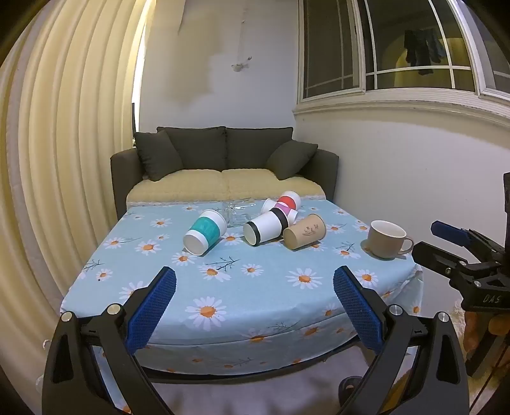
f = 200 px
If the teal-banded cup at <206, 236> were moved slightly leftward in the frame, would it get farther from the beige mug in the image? yes
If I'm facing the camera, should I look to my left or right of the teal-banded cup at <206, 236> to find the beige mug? left
